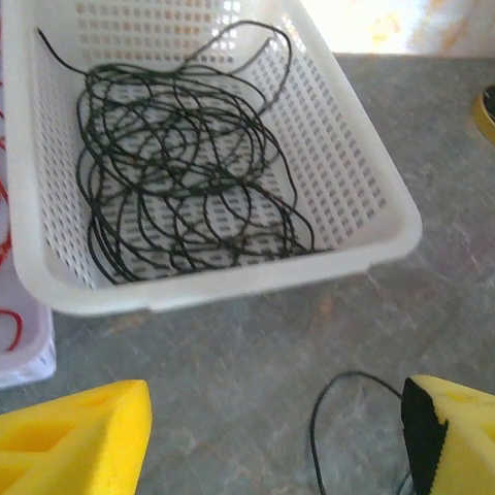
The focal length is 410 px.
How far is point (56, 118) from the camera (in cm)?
32.0
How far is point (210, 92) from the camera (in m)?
0.439
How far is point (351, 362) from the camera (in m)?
0.342
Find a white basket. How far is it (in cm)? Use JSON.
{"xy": [382, 201], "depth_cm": 31.9}
